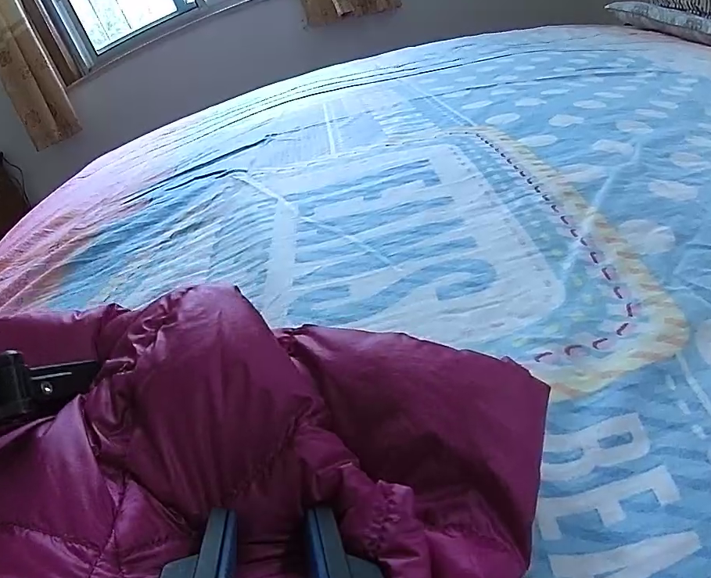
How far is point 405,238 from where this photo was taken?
26.1 centimetres

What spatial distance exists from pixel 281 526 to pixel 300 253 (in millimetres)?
190

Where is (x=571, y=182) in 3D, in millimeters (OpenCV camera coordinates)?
(136, -71, 276)

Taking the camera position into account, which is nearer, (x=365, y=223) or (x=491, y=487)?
(x=491, y=487)

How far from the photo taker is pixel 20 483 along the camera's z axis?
10.2 cm

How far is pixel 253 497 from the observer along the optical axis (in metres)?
0.106

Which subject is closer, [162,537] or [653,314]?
[162,537]

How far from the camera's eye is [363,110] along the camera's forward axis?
1.801 feet

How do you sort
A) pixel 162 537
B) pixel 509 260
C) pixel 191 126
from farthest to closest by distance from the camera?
pixel 191 126
pixel 509 260
pixel 162 537

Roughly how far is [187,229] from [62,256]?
0.181 meters

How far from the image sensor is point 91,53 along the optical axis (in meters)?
1.613

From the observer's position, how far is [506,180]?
296mm

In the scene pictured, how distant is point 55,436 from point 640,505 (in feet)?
0.561

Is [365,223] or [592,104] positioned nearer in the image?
[365,223]

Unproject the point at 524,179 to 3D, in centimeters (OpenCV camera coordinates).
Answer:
(10.9, -7.3, 29.3)

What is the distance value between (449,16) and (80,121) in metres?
1.496

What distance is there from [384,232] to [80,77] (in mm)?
1933

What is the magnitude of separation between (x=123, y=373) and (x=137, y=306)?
0.563 ft

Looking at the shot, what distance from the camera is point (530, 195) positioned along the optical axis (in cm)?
27.1

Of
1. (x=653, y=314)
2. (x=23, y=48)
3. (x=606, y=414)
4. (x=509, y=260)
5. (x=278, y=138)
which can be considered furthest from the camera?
(x=23, y=48)

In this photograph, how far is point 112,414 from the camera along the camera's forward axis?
0.118 m

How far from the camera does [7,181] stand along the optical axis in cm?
165.3

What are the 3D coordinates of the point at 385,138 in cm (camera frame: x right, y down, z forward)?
(3.1, -13.8, 42.7)
